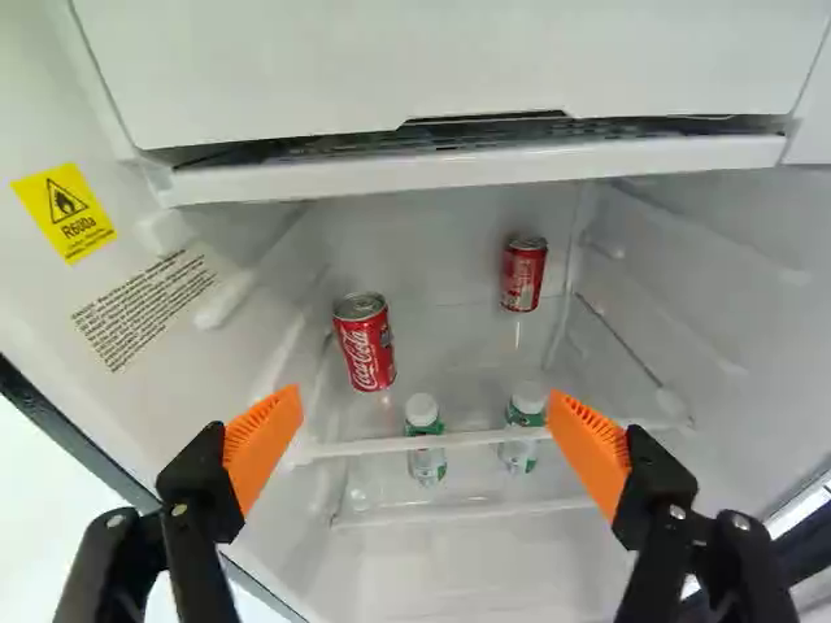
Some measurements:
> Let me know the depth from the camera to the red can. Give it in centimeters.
31cm
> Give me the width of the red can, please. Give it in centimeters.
5cm
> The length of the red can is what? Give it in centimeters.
11cm
